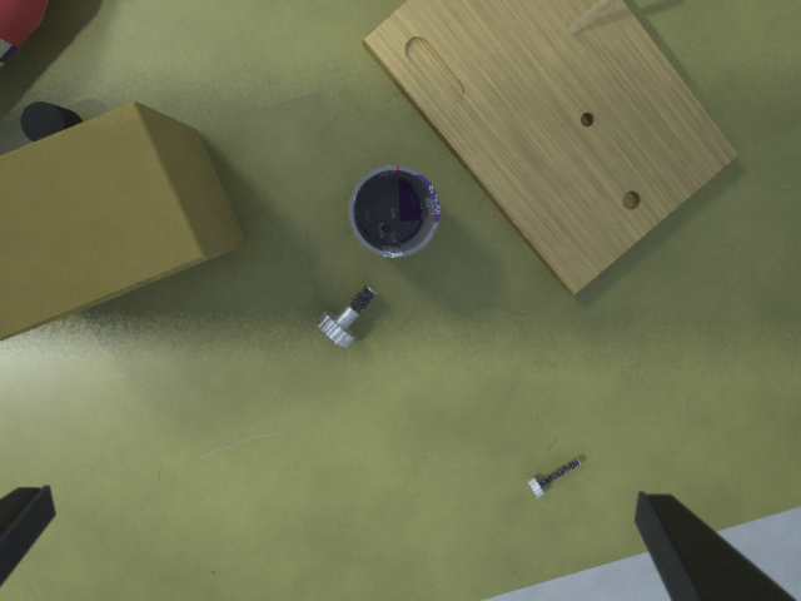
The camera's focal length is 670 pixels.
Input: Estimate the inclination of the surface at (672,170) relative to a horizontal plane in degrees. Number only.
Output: 0
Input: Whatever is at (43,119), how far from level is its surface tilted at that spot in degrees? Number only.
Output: 0
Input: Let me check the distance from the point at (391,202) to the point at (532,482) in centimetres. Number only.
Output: 15.4
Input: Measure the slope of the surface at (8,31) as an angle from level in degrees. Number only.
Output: 76
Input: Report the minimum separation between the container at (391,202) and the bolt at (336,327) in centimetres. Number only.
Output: 1.8
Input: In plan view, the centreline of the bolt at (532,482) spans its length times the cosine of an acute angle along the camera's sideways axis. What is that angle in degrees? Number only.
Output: 32
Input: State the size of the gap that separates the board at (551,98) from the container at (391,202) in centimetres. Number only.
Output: 2.2
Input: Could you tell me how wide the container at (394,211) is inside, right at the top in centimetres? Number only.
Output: 3.3
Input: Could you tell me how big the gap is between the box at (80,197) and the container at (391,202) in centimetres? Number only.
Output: 5.0
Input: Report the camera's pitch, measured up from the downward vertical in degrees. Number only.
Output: 9
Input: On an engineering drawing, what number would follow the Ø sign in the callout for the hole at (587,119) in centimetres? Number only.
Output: 0.6
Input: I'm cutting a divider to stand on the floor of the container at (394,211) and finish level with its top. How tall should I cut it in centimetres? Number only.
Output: 4.4
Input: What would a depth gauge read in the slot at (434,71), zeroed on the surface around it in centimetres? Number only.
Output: 0.3
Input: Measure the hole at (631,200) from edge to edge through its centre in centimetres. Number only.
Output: 0.8
